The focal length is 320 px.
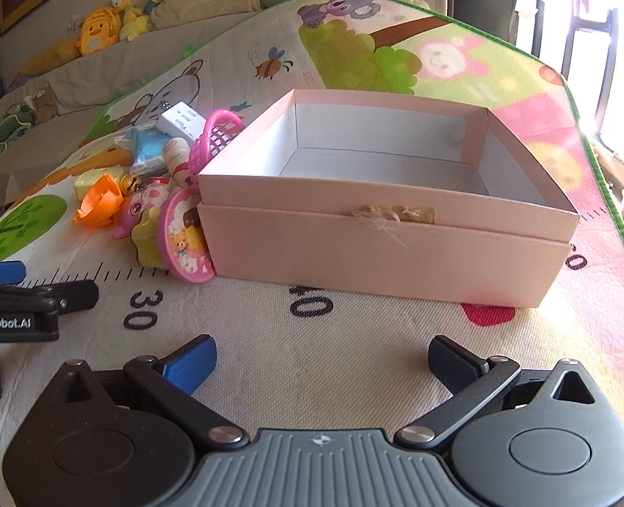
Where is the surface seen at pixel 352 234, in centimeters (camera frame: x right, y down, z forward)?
(2.0, -1.0, 16.1)

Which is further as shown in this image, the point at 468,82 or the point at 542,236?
the point at 468,82

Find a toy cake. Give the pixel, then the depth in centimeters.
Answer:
[178,237], 17.4 centimeters

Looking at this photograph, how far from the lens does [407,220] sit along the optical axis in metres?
0.149

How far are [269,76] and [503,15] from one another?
0.898 metres

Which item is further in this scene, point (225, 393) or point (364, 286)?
point (364, 286)

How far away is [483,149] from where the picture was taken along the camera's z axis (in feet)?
0.914

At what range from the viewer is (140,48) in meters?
1.044

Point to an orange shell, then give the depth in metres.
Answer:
[98, 204], 0.220 metres

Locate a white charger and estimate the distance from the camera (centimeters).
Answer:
(182, 120), 29.5 centimeters

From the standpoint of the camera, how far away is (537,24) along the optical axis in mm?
2129

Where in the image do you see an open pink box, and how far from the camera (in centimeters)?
(387, 246), 16.0 centimeters

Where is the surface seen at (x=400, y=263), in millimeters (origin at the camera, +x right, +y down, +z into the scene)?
(46, 5, 164)

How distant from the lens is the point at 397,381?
0.140 metres

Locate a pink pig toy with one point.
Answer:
[142,202]

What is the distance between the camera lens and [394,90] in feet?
1.367

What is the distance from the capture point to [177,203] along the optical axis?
0.573 ft

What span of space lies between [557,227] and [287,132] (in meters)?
0.248

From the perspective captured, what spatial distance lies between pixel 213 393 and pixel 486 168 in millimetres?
292

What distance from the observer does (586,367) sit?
126 millimetres

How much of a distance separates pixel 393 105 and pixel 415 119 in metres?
0.025

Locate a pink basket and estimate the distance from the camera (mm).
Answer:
[216, 137], 209 mm
